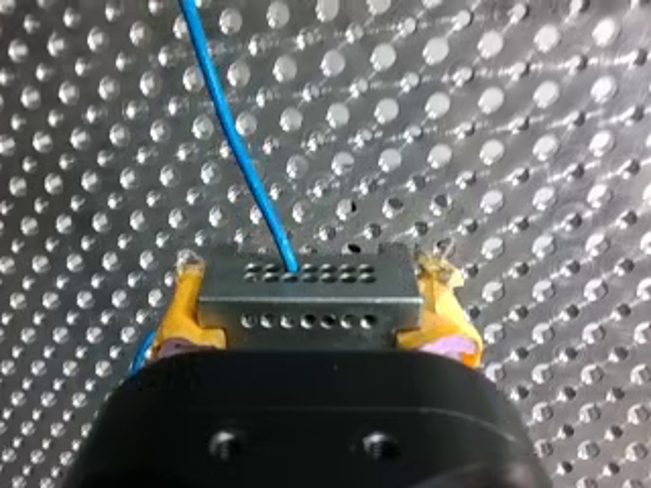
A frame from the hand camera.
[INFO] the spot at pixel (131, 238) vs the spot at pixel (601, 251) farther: spot at pixel (131, 238)
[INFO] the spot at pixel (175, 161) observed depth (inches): 10.7
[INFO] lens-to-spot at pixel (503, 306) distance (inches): 10.5
